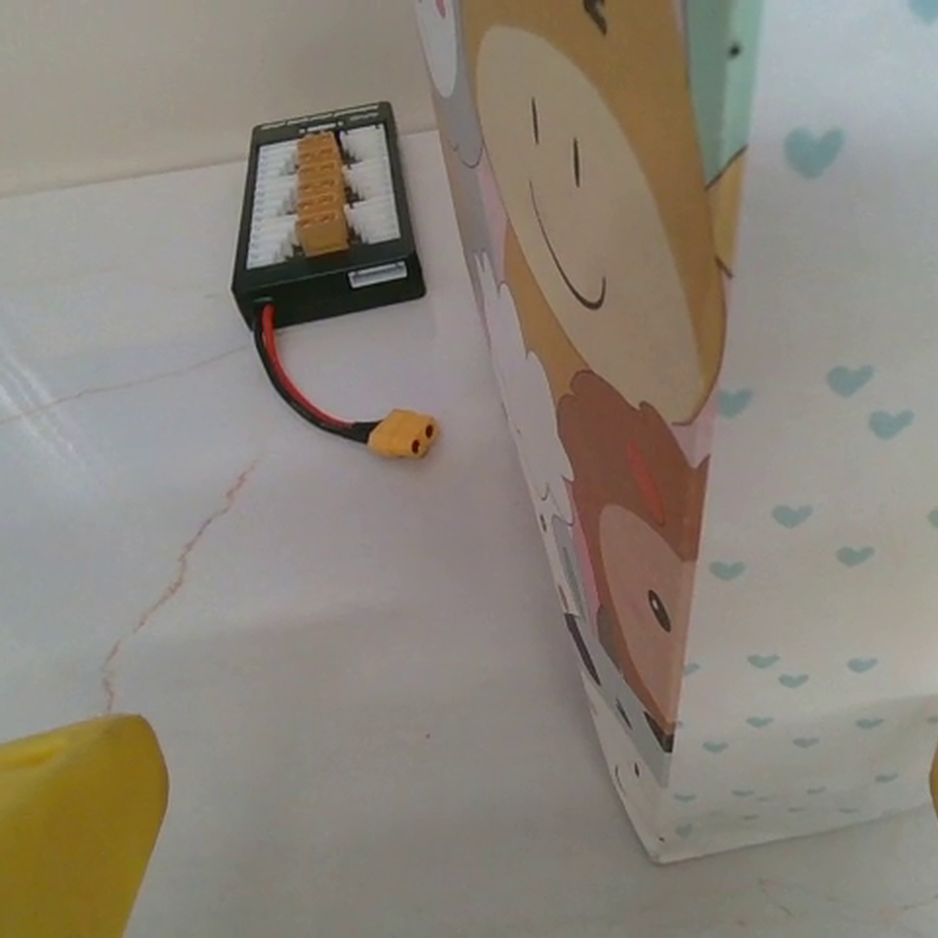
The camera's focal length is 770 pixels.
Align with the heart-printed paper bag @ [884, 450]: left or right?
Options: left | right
right
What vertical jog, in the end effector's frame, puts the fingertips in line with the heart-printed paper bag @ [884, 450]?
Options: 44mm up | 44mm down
44mm up
